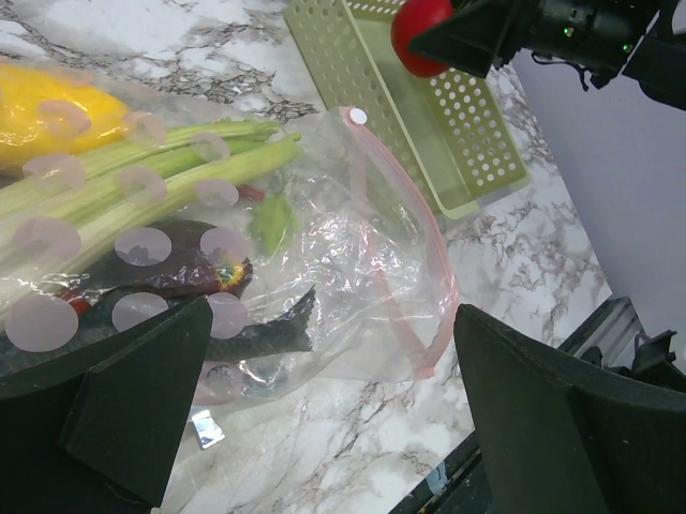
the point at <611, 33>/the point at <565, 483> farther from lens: point at <611, 33>
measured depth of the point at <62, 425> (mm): 73
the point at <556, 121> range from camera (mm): 804
